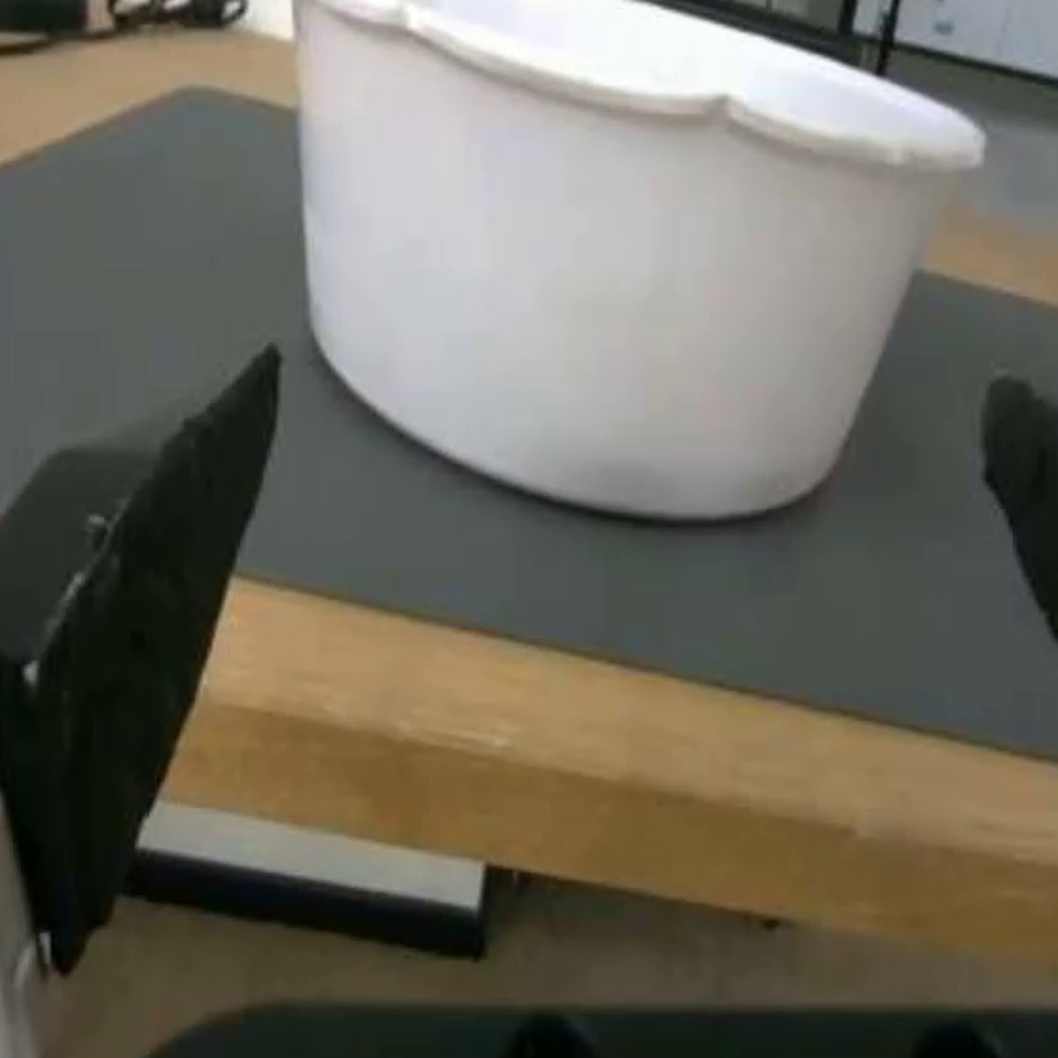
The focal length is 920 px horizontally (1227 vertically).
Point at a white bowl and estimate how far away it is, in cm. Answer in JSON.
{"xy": [617, 235], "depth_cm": 22.4}
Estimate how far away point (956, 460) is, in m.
0.358
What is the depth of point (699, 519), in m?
0.279
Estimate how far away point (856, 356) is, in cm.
27.1
